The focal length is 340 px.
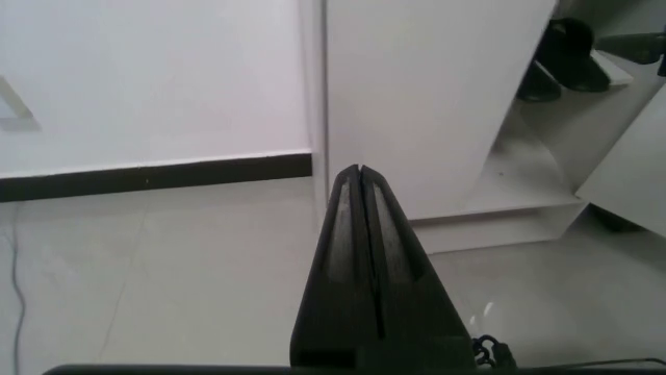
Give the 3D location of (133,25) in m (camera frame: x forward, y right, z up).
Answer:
(0.481, -0.279, 0.240)

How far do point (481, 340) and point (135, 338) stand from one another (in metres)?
0.518

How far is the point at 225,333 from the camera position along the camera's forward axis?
513 mm

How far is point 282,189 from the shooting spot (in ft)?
2.272

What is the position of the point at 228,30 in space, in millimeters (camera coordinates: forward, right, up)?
(501, -150, 241)

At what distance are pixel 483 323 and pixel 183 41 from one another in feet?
2.076

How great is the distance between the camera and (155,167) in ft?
2.123

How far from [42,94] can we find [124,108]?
0.115 m

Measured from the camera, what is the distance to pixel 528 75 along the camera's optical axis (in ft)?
1.376

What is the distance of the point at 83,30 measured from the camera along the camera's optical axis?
47.8cm

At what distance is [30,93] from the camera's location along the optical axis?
0.527m

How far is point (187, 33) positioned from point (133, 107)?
165 millimetres

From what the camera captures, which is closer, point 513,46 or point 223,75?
point 513,46

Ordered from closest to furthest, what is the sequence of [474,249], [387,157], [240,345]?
1. [387,157]
2. [240,345]
3. [474,249]

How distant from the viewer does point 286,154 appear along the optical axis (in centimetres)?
66.8

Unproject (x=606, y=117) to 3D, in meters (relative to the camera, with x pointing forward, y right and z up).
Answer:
(0.473, 0.393, 0.108)

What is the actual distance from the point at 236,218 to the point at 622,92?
633mm

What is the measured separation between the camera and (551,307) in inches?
21.57

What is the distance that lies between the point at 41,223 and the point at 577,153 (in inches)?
37.38

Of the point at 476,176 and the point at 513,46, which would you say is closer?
the point at 513,46

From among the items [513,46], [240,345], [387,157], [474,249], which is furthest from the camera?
[474,249]

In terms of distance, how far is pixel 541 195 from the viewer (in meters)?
0.534

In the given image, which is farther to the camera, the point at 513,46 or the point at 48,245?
the point at 48,245
